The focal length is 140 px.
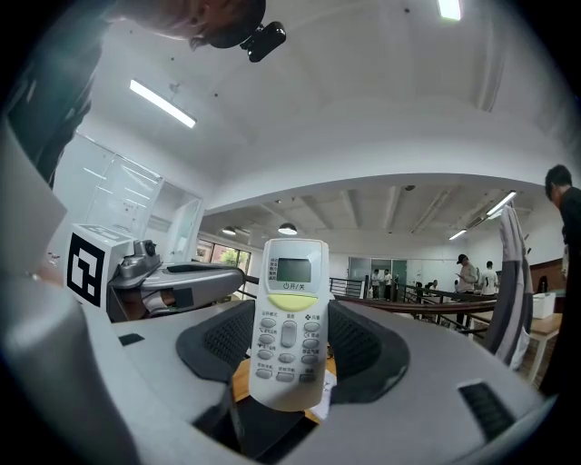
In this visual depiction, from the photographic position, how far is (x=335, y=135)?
5.033 feet

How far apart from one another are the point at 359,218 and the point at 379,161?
4566 millimetres

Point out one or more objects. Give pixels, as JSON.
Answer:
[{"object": "white remote control", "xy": [288, 317]}]

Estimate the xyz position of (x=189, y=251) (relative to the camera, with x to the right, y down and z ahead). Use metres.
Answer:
(-2.008, 0.354, 2.346)

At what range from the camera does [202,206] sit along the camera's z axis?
8.791ft

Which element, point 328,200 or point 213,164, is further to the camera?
point 328,200

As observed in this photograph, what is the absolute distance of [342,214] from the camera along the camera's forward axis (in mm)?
5178

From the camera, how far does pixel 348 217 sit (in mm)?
5264

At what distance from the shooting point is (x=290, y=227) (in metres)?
3.354

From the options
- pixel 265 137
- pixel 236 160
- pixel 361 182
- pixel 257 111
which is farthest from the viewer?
pixel 236 160

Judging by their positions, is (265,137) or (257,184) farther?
(265,137)

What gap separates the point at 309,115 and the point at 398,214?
13.787ft

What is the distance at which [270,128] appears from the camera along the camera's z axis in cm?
232.9

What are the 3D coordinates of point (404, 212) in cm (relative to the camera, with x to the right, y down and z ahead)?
(381.4, -68.1, 383.2)

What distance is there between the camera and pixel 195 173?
8.380 ft

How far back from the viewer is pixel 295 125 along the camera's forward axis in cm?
203.6

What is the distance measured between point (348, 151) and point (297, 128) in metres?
1.165

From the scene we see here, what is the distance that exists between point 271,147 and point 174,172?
81.02 inches
